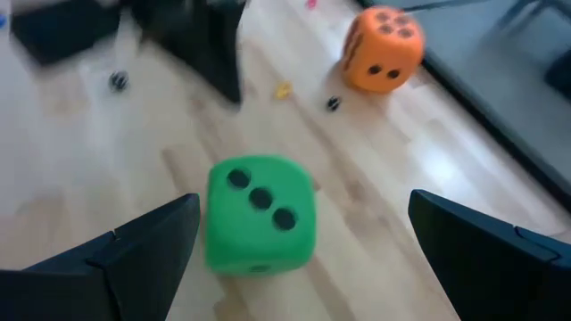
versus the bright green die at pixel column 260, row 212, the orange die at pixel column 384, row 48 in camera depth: farther
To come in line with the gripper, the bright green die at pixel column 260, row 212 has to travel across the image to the right.
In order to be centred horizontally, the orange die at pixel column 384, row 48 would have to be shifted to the left.
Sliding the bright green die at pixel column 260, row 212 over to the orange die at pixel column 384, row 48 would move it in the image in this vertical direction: up.
